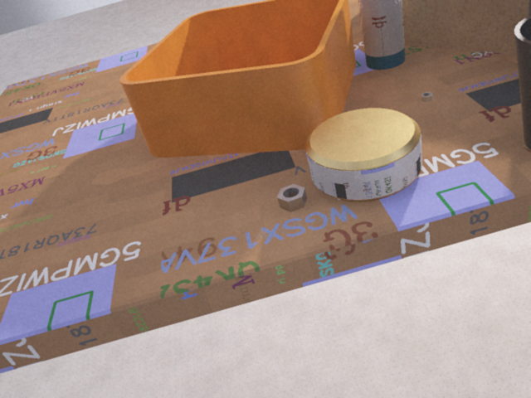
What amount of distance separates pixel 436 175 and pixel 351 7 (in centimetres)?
45.6

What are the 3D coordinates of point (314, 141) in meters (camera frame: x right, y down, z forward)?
(0.037, -0.044, 0.370)

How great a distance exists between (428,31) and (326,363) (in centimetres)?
67.0

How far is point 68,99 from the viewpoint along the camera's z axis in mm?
687

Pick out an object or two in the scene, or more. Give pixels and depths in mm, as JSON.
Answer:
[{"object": "nut", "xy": [292, 197], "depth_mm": 361}]

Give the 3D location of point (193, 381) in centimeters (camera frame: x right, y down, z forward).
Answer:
(-14.8, 37.6, 100.3)

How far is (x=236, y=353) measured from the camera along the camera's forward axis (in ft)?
3.397

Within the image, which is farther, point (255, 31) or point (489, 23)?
point (255, 31)

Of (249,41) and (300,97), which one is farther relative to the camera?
(249,41)

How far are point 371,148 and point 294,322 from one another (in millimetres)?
785

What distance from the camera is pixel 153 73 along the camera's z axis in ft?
1.652

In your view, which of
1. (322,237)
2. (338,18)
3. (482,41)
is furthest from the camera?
(482,41)

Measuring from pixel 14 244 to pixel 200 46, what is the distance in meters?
0.322

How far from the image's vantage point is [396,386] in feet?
2.936

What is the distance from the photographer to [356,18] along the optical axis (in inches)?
26.94

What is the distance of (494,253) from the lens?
43.10 inches

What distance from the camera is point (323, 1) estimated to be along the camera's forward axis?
543mm

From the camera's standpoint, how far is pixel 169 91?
43.1 centimetres
